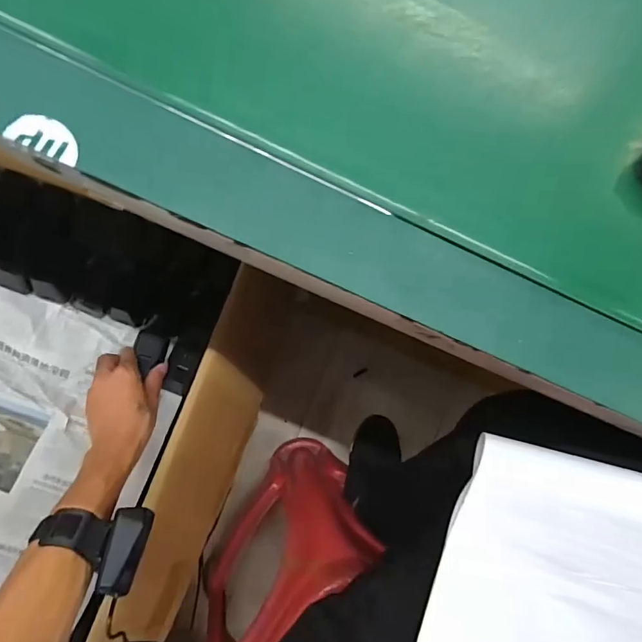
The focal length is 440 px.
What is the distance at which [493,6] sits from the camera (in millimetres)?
1044

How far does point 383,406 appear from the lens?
98.9 cm

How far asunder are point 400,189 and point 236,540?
949 mm

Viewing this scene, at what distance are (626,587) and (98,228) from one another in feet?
2.110

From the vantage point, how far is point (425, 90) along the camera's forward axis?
113.6 cm

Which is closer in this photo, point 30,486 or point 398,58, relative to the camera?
point 30,486

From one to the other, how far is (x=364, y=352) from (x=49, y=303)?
61.8 centimetres

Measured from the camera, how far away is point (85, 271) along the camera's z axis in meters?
0.558

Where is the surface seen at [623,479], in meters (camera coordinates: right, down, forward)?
(0.245, 0.129, 0.349)

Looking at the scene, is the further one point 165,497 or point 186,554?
point 186,554

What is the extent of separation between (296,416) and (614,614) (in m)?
0.723

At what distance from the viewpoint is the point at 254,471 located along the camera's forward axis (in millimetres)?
952

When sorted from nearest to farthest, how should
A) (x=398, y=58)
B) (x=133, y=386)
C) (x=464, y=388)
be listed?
(x=133, y=386)
(x=464, y=388)
(x=398, y=58)

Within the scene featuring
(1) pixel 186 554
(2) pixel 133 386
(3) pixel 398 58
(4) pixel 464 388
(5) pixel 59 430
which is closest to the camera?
(2) pixel 133 386

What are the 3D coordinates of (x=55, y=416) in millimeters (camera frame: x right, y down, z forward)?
(-329, 121, 550)

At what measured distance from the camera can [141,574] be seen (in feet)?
1.738

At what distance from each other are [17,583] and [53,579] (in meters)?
0.025

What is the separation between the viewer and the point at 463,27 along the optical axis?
3.475ft

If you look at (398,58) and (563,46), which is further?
(398,58)

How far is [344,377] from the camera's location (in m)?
1.001

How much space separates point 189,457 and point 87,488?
0.146 m

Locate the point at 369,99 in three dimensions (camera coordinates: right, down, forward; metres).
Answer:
(0.131, -0.586, 1.208)

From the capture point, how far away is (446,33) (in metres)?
1.076
